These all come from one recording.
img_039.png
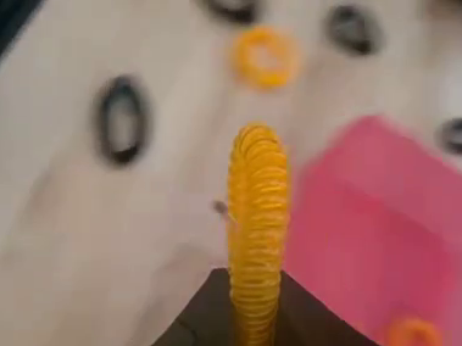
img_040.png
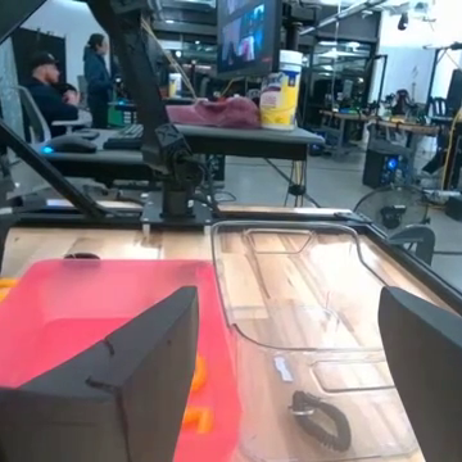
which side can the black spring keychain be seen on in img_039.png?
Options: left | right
left
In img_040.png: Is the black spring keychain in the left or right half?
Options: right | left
right
